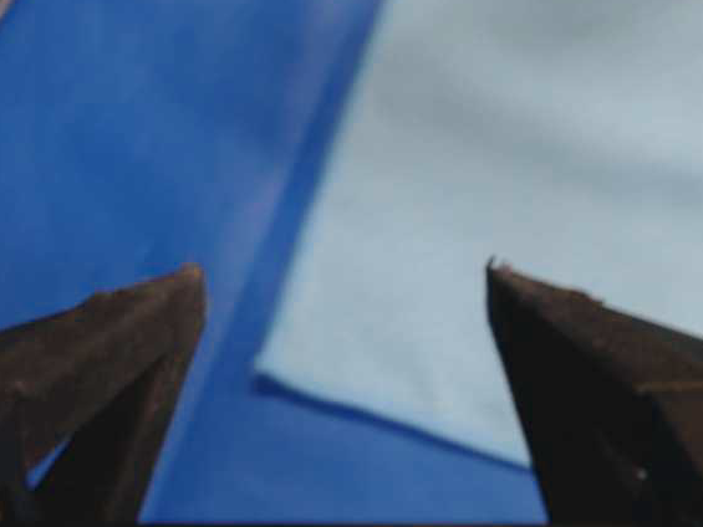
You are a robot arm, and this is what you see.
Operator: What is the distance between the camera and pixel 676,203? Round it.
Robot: 27 centimetres
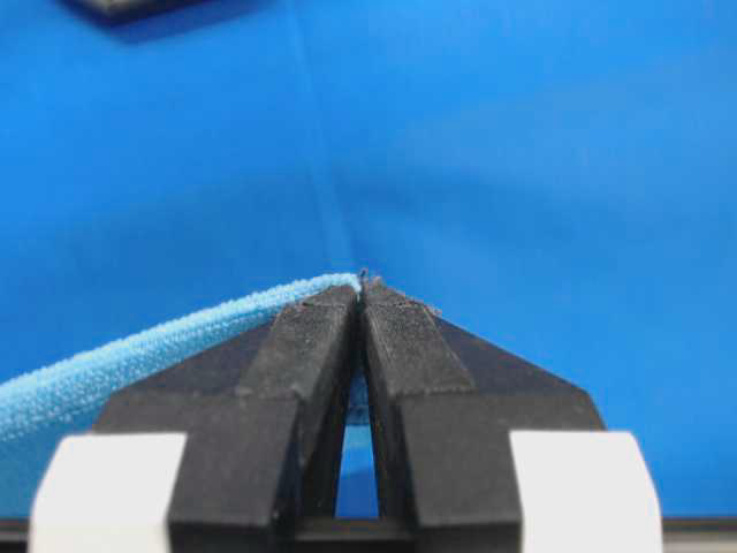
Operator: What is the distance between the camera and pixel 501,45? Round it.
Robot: 32 centimetres
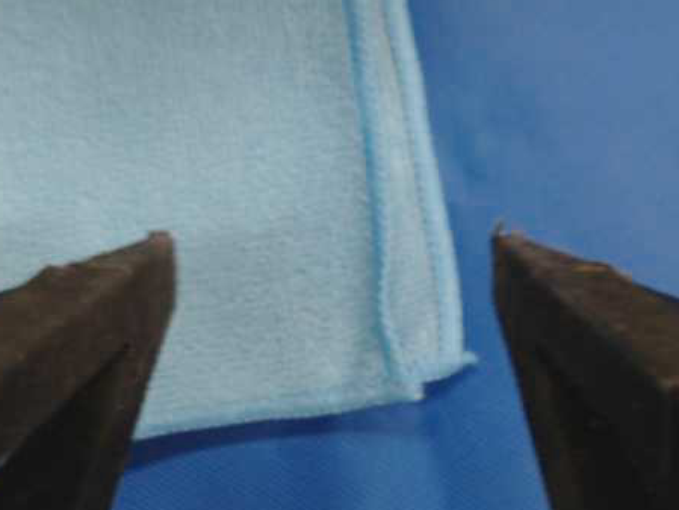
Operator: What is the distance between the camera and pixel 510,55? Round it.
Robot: 21 centimetres
